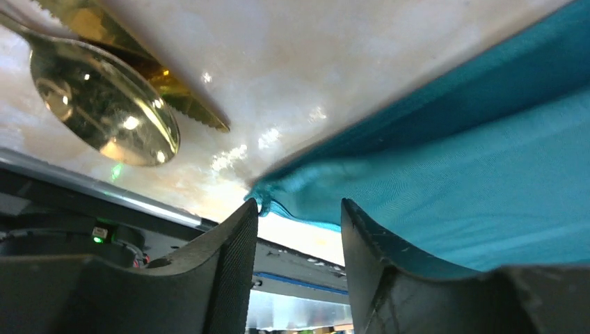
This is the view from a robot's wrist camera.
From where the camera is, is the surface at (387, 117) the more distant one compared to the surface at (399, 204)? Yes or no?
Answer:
no
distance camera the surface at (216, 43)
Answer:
83 mm
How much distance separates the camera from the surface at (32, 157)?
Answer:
125 mm
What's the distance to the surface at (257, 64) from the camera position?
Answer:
90 mm
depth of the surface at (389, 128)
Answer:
119 mm
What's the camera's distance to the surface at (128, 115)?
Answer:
89 mm
